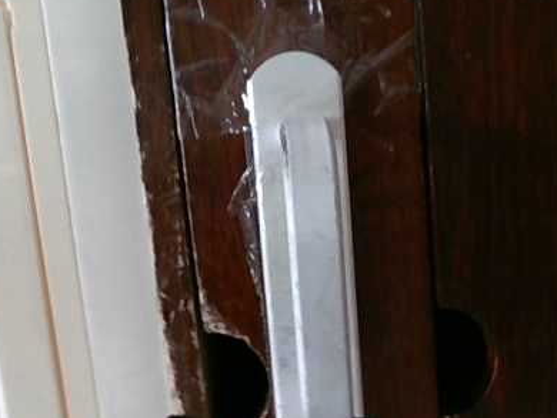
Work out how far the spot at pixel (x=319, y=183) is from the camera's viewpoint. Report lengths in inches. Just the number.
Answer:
6
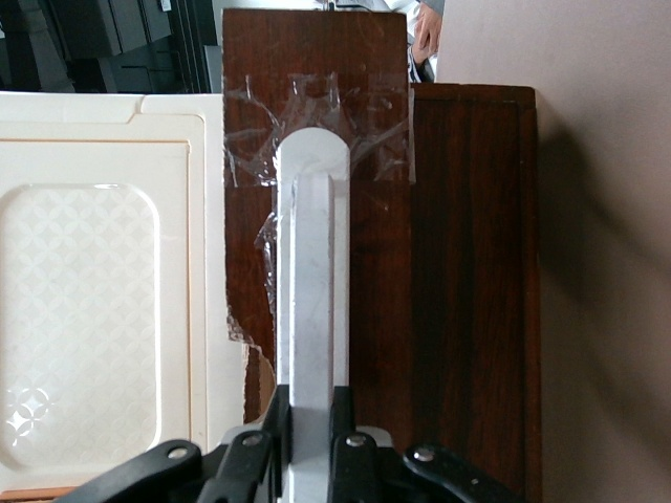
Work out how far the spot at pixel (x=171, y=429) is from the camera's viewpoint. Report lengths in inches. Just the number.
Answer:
12
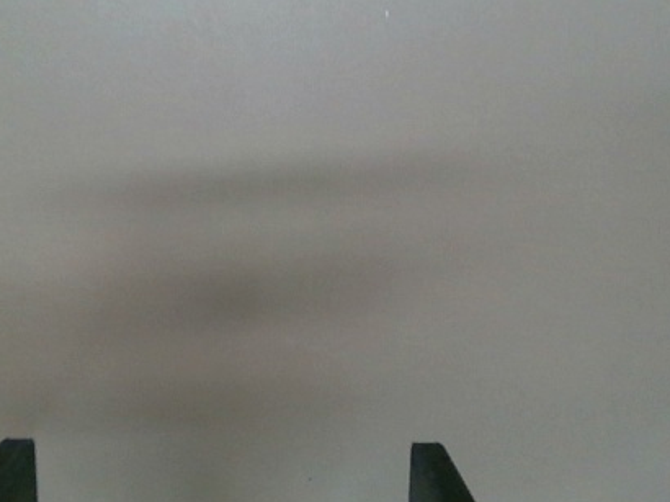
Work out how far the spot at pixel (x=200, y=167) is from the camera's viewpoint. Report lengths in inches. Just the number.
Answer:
20
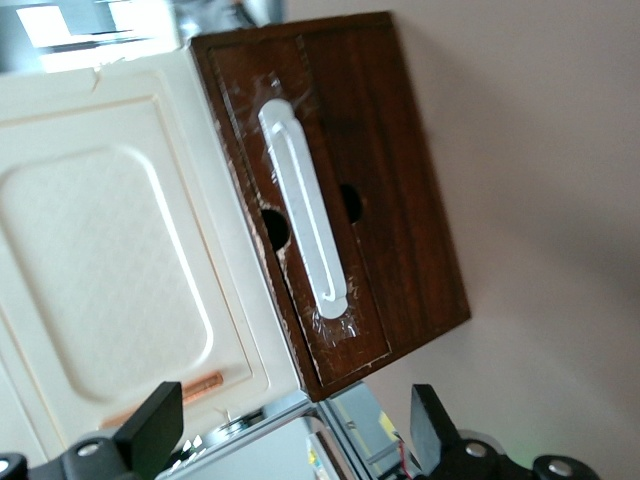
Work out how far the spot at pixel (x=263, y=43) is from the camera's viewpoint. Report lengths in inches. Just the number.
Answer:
13
